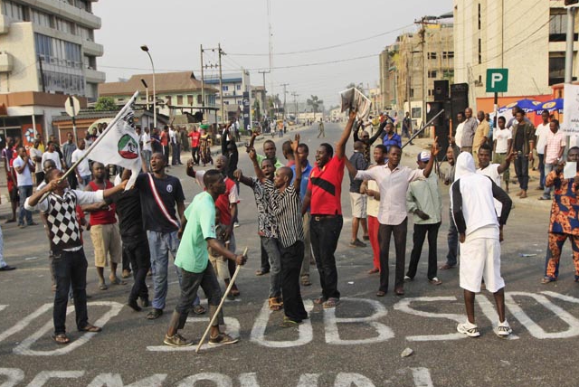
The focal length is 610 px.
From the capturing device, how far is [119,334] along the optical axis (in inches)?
253

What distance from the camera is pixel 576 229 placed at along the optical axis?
7426mm

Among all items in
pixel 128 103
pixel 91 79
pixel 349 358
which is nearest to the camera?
pixel 349 358

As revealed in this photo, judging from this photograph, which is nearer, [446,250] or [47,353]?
[47,353]

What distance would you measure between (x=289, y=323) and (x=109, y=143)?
9.14ft

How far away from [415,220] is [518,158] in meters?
7.98

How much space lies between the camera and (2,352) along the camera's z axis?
19.7 feet

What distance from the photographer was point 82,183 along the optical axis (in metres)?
17.1

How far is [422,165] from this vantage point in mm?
8284

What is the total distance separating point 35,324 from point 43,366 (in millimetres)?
1440

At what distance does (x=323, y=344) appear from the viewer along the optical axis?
5.92 metres

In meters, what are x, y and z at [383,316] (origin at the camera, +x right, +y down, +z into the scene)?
(1.04, 1.37, 6.72)

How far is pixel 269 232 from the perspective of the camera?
670cm

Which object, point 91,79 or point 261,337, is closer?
point 261,337

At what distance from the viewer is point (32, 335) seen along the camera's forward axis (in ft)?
21.3

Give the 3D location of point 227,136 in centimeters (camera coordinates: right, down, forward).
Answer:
(-89, -82, 873)

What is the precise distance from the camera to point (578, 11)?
45.6 meters

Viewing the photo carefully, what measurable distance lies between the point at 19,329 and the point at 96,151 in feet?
7.18

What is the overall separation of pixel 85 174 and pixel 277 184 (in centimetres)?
1138

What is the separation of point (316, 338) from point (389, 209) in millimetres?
2040

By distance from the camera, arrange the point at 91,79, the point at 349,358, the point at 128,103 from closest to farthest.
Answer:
the point at 349,358 < the point at 128,103 < the point at 91,79

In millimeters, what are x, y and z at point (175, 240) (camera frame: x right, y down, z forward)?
(-1327, 551, 6988)
